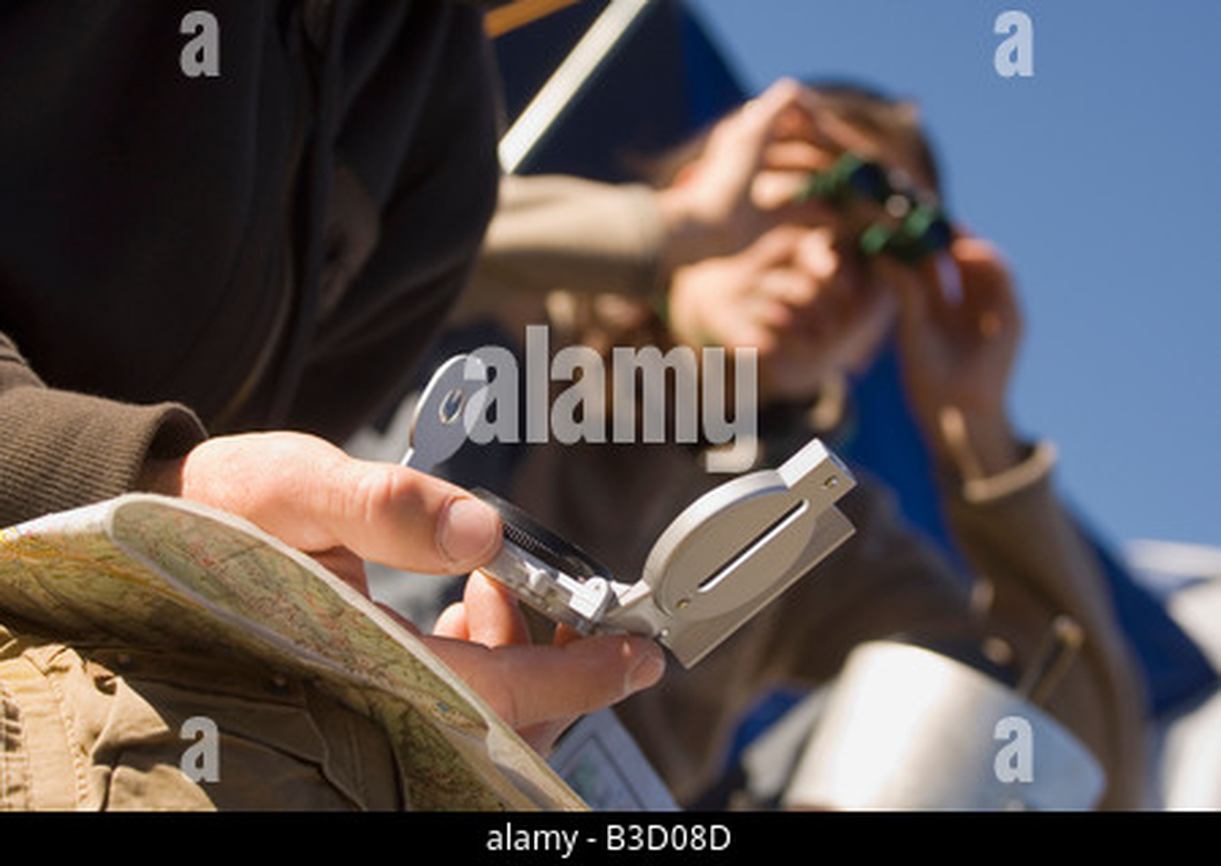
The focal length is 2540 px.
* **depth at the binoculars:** 168 cm
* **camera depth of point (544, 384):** 165 cm
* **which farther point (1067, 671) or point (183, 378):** point (1067, 671)
